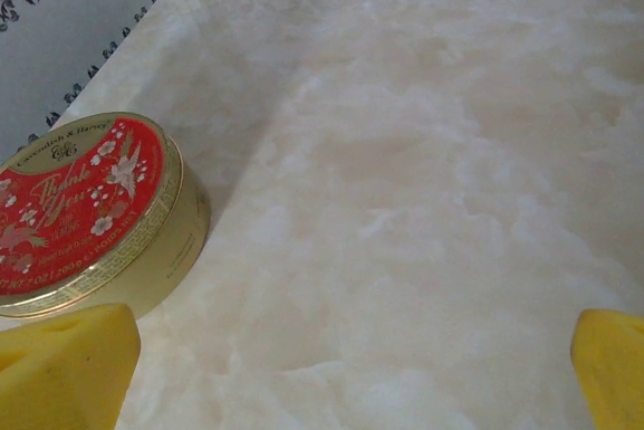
The straight-line distance between the gripper tips and the tin at (89, 211) is 134 millimetres.
